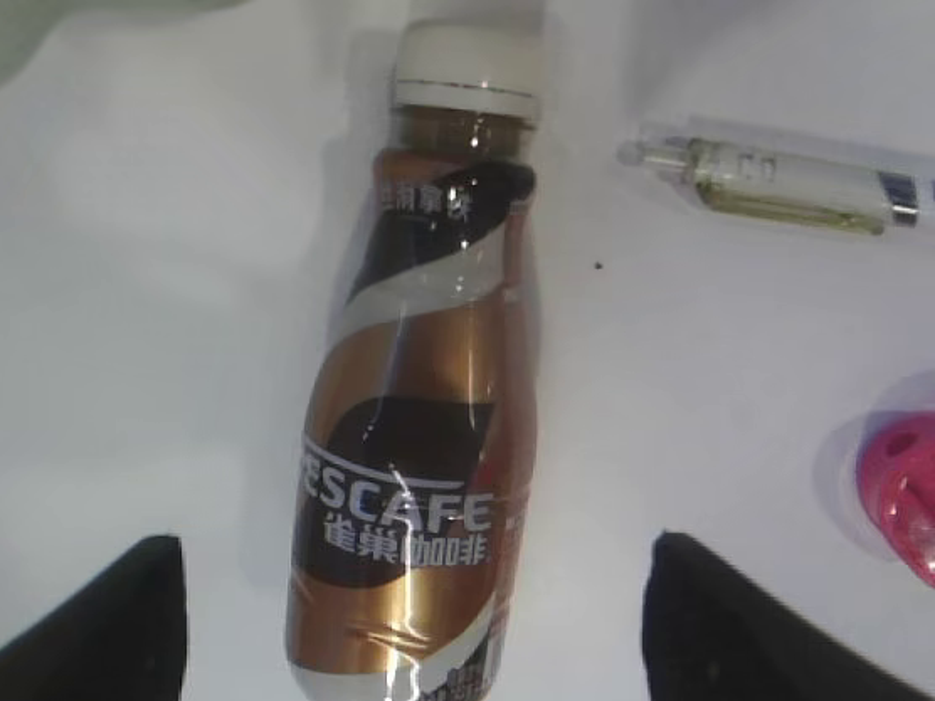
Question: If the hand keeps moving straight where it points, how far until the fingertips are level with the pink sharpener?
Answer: 8.2 cm

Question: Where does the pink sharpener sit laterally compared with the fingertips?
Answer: right 11.9 cm

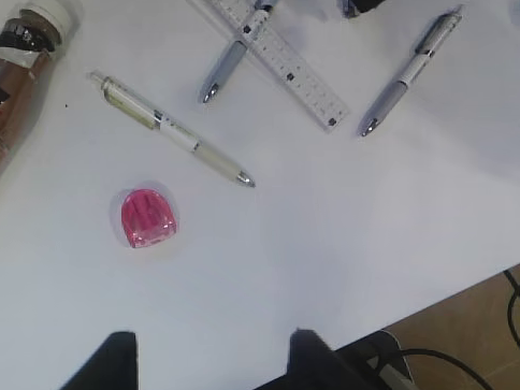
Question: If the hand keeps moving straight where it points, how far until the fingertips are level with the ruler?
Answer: 35.7 cm

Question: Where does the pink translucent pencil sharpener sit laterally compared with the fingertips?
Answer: left 4.3 cm

